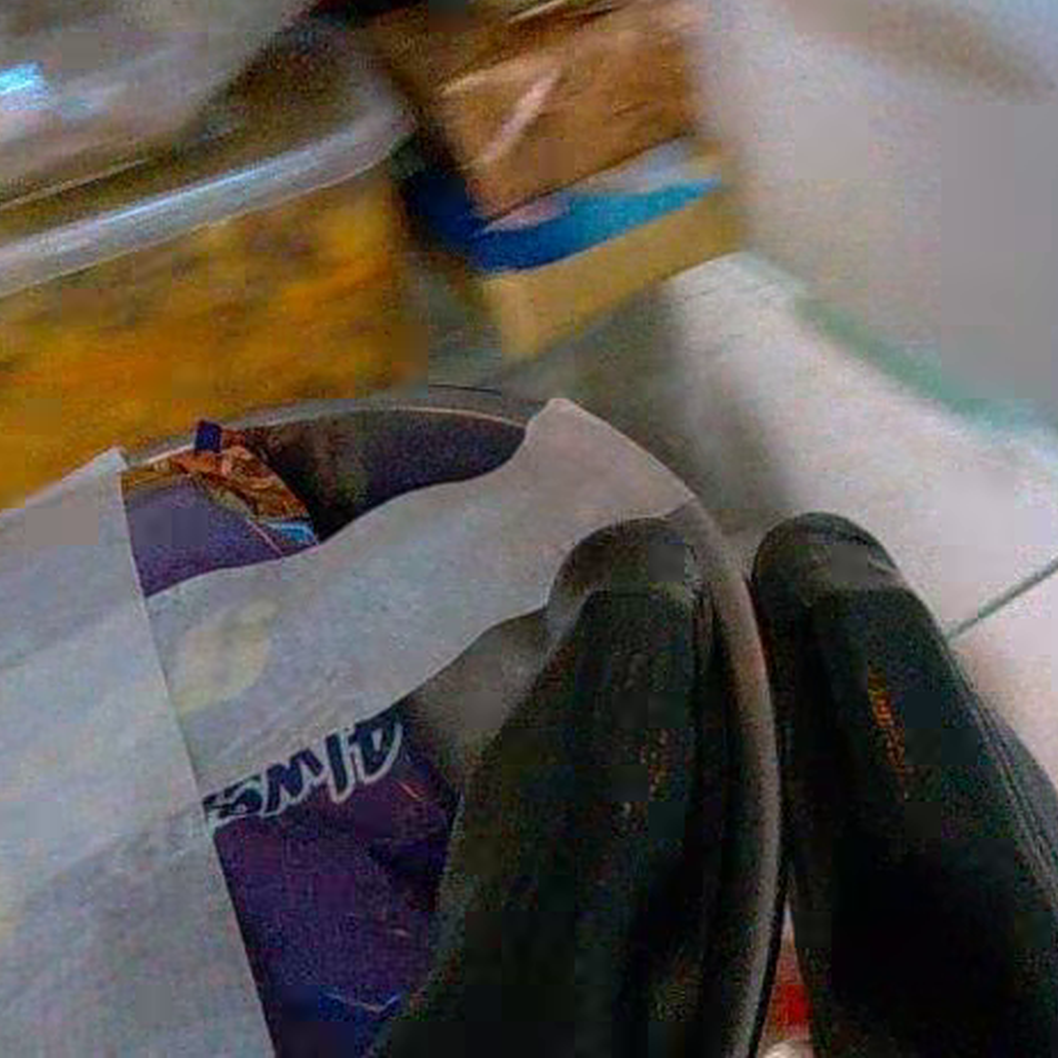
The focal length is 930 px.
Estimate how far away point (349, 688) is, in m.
0.122
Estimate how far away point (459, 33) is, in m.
0.198
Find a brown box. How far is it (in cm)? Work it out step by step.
Pixel: (548, 101)
Edges: (534, 21), (547, 190)
Apparent size = √((547 - 534)² + (190 - 21)²) = 169 px
Actual size ≈ 3.4 cm
Distance = focal length × actual size / apparent size = 930 × 3.4 / 169 = 18.7 cm
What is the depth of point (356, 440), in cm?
15.2
